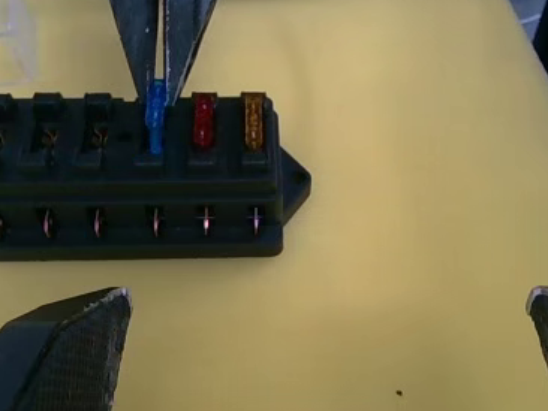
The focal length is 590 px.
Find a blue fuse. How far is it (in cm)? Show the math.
Pixel: (157, 88)
Opposite edges: (155, 79), (155, 154)
Span in pixels = 154 − 79 = 75 px
True span ≈ 2.0 cm
Depth = focal length × true span ÷ span in pixels = 590 × 2.0 ÷ 75 = 15.7 cm
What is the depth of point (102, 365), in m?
0.09
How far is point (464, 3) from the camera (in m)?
0.26
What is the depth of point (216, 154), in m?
0.17
